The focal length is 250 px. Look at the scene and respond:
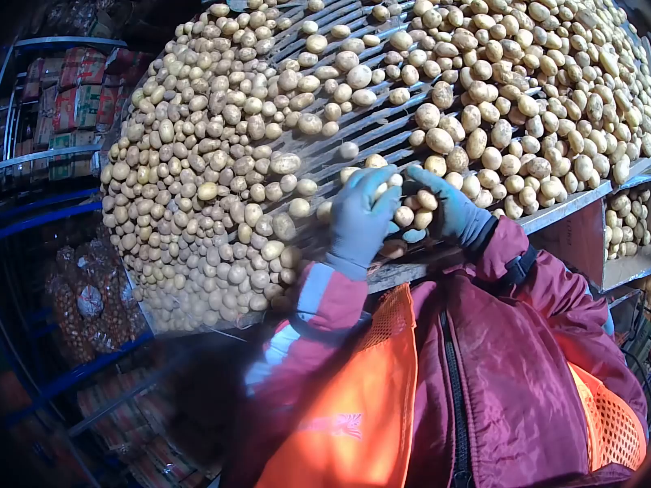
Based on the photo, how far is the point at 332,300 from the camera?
1.022 ft

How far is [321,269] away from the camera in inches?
12.63

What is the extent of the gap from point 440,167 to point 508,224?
17.8cm

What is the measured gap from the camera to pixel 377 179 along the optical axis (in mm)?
317

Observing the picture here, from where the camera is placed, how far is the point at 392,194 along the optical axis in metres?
0.331

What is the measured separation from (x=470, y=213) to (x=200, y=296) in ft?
2.380

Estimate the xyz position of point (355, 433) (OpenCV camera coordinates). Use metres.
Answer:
(0.022, 0.152, 0.157)

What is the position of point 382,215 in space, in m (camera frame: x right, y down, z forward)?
(0.074, -0.036, 0.318)

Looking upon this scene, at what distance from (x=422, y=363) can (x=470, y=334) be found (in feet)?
0.164

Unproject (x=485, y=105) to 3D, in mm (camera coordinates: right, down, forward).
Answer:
(301, -260, 347)

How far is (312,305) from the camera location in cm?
32.0

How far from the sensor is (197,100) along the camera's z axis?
48.5cm

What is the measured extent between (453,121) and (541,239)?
78.8cm

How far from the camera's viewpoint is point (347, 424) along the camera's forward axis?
0.553 feet

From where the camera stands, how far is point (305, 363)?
322 millimetres

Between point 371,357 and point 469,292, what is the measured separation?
0.443 feet

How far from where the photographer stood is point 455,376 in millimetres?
152
